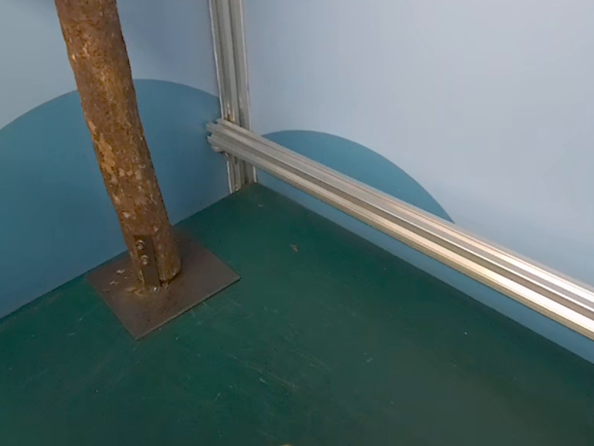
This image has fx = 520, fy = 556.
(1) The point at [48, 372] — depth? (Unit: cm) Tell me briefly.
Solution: The point at [48, 372] is at a depth of 53.7 centimeters.
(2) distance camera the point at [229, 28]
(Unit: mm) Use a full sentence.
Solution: The range from the camera to the point at [229, 28] is 722 millimeters.
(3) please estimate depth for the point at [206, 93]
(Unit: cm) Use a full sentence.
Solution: The distance between the lens and the point at [206, 93] is 75.1 centimeters.
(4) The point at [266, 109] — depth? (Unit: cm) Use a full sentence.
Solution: The distance from the camera to the point at [266, 109] is 77.8 centimeters.
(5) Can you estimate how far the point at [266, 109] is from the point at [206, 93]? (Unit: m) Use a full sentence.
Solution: distance from the point at [206, 93] to the point at [266, 109] is roughly 0.092 meters
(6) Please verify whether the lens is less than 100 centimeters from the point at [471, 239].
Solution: yes
